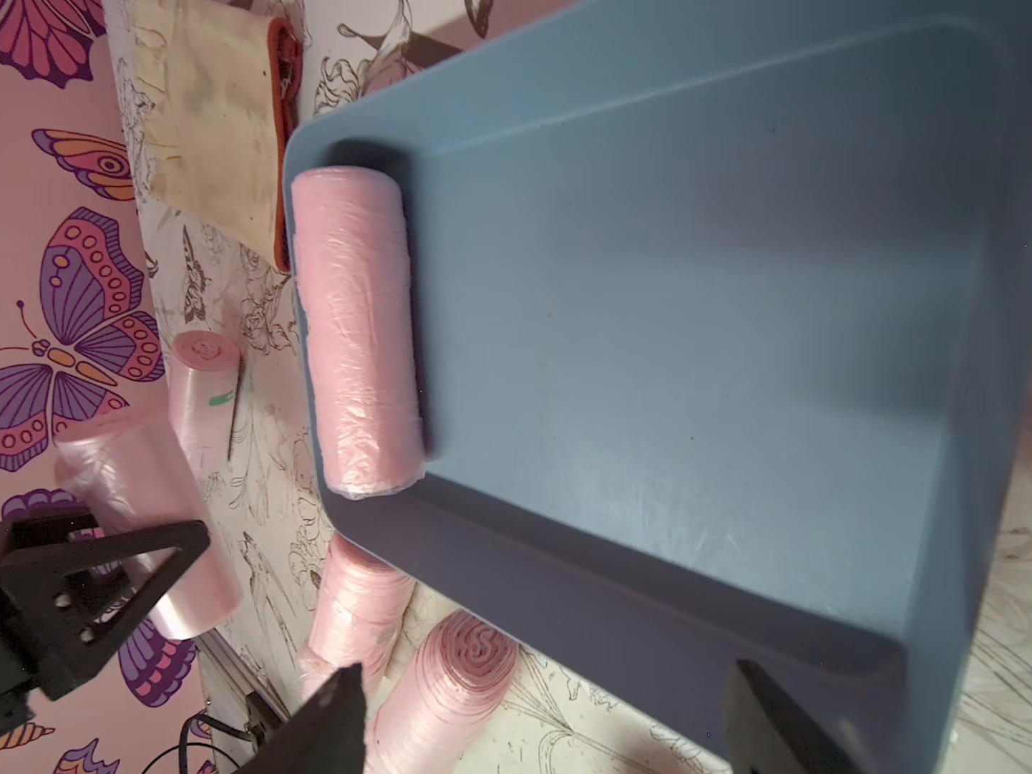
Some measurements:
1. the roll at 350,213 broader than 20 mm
yes
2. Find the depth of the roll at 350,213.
It's 8.2 in away.
